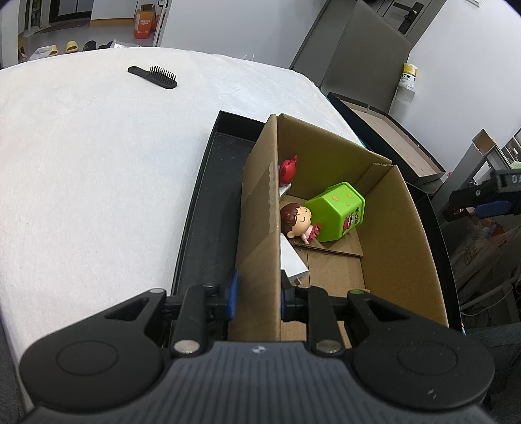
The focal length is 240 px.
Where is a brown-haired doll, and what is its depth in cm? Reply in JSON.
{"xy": [295, 217], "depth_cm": 22.7}
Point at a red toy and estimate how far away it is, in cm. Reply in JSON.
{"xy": [288, 167], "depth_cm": 23.3}
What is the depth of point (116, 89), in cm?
32.1
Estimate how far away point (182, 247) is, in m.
0.181
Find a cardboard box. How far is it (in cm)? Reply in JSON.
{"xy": [393, 264], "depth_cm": 21.3}
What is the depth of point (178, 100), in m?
0.356
